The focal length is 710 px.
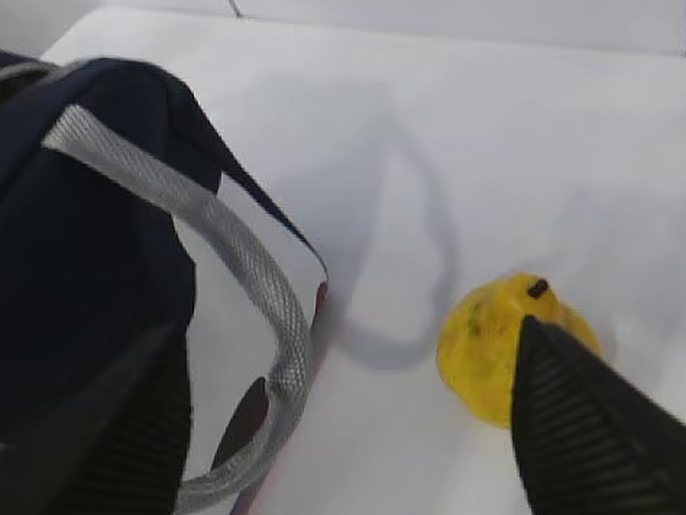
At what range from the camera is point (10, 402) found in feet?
0.768

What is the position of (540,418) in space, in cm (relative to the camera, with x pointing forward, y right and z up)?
(10.6, 2.9, -2.4)

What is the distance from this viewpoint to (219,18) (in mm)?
694

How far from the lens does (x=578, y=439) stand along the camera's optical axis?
92 mm

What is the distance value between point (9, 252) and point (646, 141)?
1.152ft

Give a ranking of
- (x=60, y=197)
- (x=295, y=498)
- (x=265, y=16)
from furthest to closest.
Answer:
(x=265, y=16) > (x=295, y=498) > (x=60, y=197)

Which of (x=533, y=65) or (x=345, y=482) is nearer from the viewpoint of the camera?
(x=345, y=482)

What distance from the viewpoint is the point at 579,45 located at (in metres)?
0.489

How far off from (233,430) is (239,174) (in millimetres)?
125

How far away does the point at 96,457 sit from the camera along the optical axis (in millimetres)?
83

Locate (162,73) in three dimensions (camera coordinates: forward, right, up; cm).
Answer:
(29.9, -7.6, 7.8)

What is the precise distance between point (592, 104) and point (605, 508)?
0.411 m

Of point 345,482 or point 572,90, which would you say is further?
point 572,90

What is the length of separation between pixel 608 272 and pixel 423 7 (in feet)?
0.889

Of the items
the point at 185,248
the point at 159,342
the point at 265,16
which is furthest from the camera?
the point at 265,16

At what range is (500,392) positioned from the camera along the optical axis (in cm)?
31.0

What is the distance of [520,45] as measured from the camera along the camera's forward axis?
511 mm

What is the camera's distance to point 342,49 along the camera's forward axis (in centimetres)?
58.8

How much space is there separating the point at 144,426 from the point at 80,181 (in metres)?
0.172

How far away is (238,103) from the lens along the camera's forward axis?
0.594 metres

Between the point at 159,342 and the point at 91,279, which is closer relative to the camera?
the point at 159,342

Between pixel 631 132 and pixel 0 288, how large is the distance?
358mm

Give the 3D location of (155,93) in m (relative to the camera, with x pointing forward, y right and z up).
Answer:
(0.288, -0.076, 0.067)
